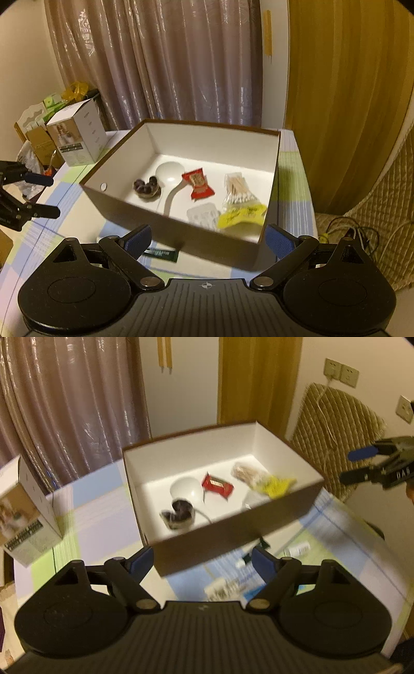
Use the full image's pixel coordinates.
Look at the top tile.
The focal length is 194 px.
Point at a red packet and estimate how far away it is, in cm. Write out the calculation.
Pixel: (198, 184)
Edges: (192, 170), (204, 199)
Apparent size = sqrt((204 - 192)^2 + (199 - 170)^2) = 31 px
Actual size: about 7.0 cm
Distance from the camera = focal length * actual size / apparent size = 194 * 7.0 / 31 = 43.8 cm
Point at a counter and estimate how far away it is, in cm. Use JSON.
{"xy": [295, 207], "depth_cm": 36.6}
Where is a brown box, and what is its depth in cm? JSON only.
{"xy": [181, 233], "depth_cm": 26.4}
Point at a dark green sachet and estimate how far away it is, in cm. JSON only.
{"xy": [160, 253], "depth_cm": 32.9}
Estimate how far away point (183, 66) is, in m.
1.265
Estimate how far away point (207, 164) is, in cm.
48.8
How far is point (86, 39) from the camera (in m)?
1.048
